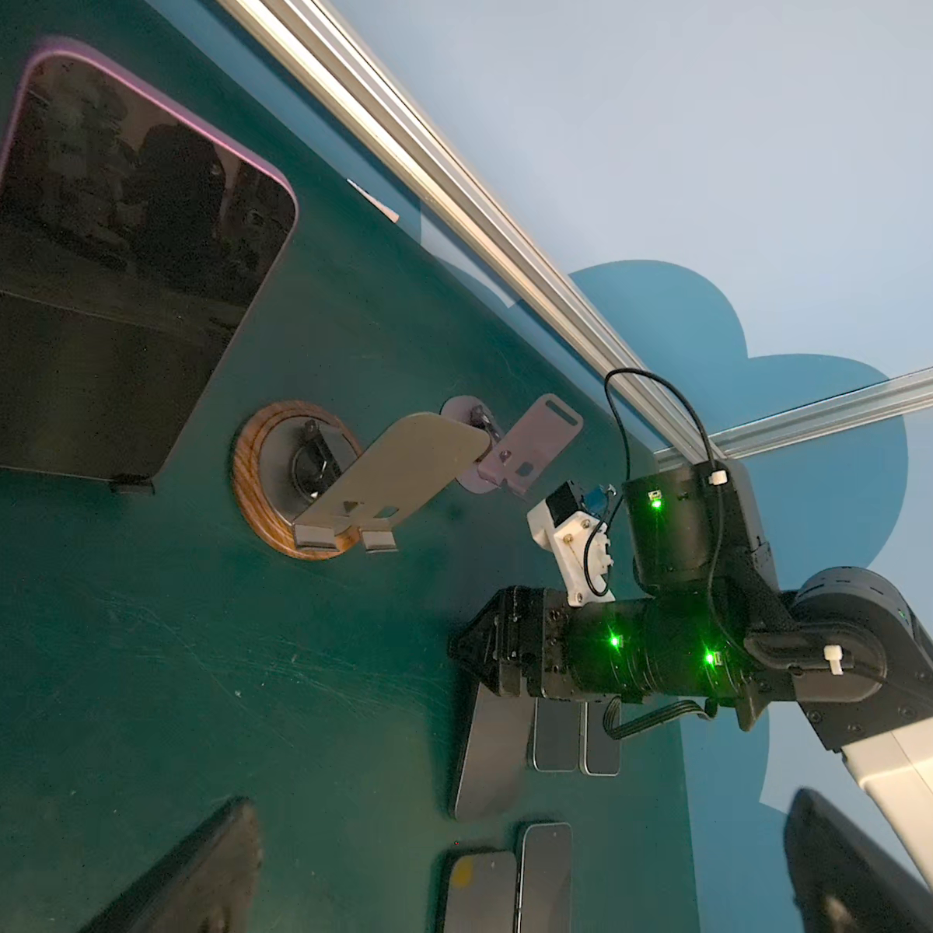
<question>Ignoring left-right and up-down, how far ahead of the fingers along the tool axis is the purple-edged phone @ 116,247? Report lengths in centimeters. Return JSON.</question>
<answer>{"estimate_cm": 11.9}</answer>
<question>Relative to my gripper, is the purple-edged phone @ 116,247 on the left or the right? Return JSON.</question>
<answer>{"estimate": "left"}</answer>
